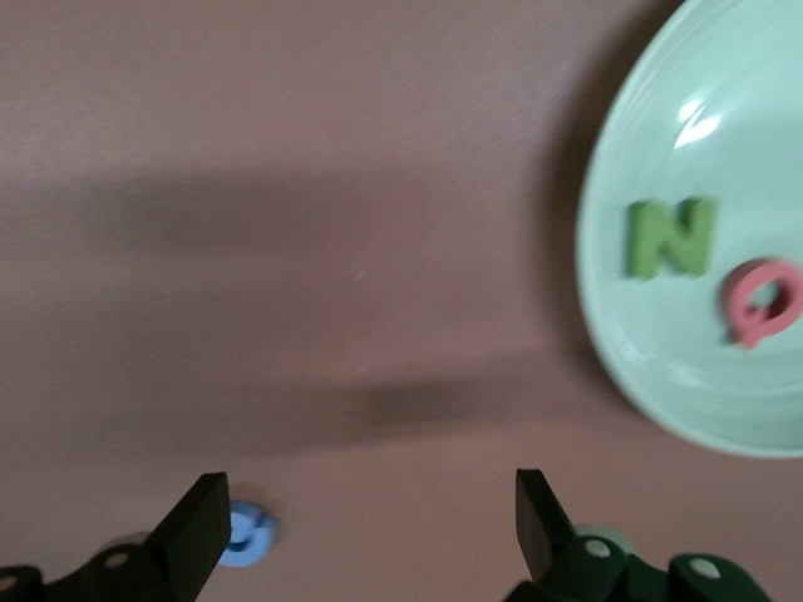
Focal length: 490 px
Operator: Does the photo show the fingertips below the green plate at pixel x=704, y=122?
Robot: Yes.
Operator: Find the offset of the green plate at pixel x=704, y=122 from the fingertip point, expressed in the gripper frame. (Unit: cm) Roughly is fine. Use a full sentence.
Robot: For the tool tip to get to the green plate, move it 13 cm right, 13 cm up and 3 cm forward.
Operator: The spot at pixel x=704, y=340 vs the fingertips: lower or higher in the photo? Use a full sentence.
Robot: In the photo, the spot at pixel x=704, y=340 appears higher than the fingertips.
